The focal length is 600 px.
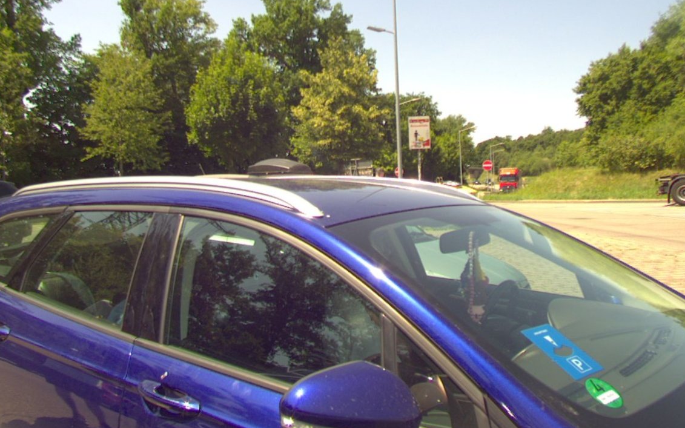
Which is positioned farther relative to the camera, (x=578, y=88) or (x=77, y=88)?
(x=578, y=88)

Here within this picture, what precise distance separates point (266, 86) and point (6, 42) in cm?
1412

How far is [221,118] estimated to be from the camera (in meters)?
33.8

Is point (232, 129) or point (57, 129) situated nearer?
point (232, 129)

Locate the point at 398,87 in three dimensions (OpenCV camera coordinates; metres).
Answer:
(2.49, -5.54, 27.08)

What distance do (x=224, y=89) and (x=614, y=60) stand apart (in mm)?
31493

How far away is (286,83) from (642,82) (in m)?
36.8

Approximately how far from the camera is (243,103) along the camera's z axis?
34.2m

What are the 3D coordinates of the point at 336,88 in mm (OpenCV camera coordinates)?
(-251, -4766, 23252)

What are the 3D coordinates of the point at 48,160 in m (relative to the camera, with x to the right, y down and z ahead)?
(-18.62, -3.30, 37.00)

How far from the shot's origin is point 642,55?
48.0 metres

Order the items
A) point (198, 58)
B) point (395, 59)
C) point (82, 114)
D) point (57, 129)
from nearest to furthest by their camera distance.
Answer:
1. point (395, 59)
2. point (82, 114)
3. point (57, 129)
4. point (198, 58)

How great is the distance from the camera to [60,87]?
121 feet

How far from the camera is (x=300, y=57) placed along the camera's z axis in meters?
70.6

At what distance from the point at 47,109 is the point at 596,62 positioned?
140ft

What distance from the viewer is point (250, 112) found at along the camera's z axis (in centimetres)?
3440

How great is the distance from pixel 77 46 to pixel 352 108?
26791mm

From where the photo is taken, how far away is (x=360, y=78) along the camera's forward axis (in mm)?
24033

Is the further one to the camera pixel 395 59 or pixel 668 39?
pixel 668 39

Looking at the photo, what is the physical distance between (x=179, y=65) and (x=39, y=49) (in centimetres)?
1530

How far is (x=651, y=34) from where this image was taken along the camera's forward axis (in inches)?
1955

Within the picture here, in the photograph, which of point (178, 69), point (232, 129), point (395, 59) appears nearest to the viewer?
point (395, 59)

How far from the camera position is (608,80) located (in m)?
47.6
